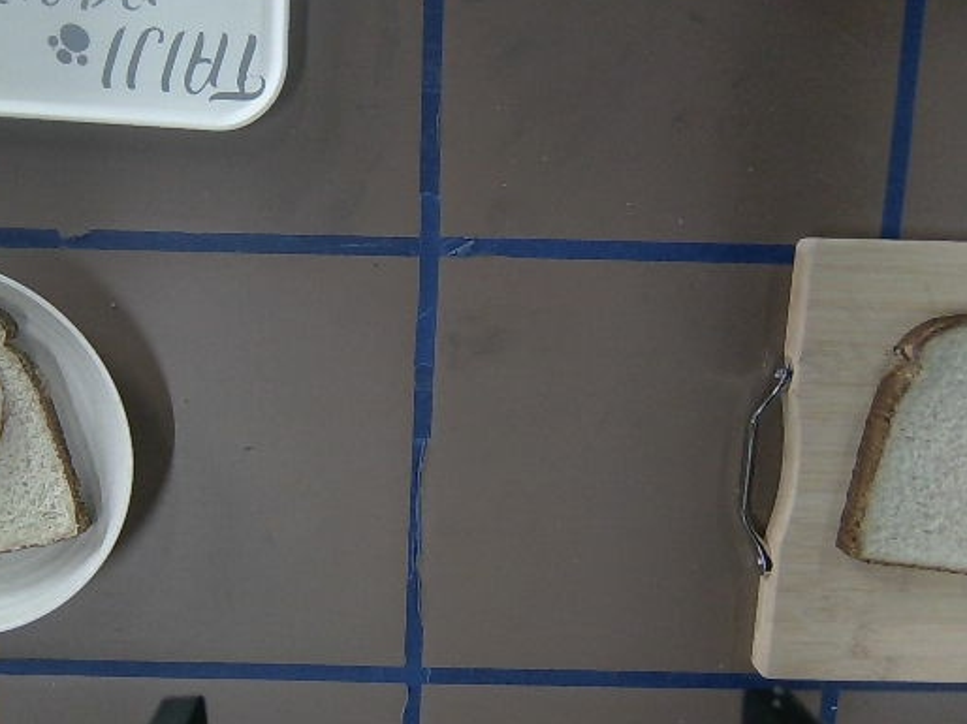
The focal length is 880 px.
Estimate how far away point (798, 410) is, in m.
0.452
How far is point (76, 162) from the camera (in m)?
0.442
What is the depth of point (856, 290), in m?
0.440
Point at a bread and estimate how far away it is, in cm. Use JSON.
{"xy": [924, 489], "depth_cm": 44.8}
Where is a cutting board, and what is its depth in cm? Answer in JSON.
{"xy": [838, 617], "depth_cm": 47.2}
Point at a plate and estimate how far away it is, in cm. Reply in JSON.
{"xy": [0, 593], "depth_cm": 46.8}
